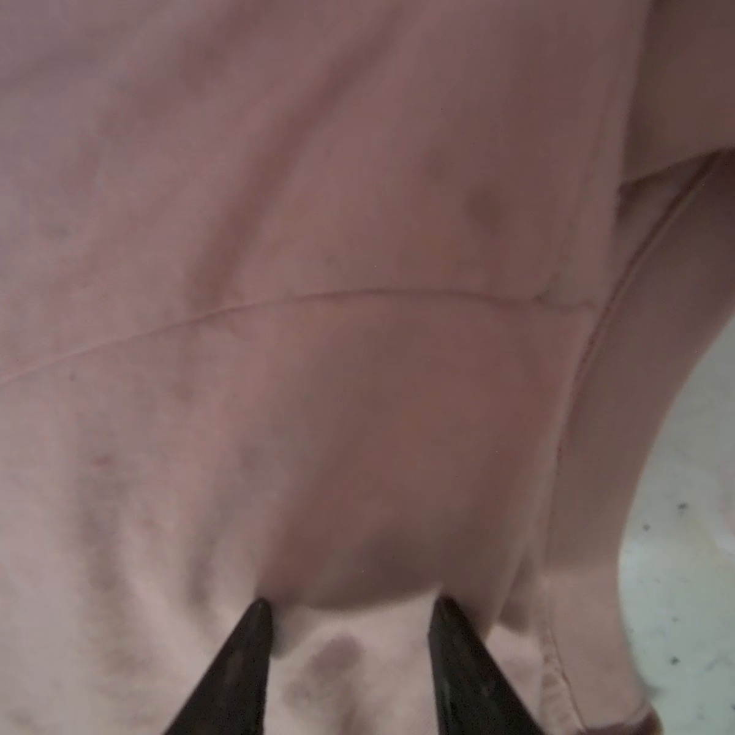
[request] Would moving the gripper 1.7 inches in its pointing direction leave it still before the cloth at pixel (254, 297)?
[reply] no
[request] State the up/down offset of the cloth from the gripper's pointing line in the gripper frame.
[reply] Shift 2.6 inches up to line up.
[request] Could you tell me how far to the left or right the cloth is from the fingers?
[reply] 0.7 inches left.
